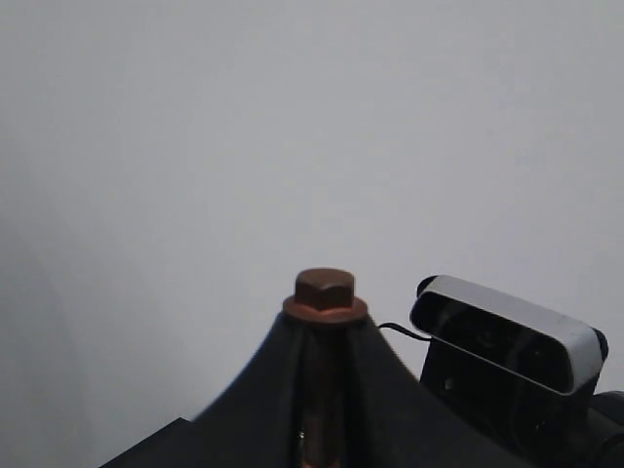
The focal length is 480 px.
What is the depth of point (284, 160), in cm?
70.3
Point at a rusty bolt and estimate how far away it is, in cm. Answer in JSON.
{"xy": [324, 292], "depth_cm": 10.7}
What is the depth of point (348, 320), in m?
0.105
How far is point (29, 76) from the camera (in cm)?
73.6
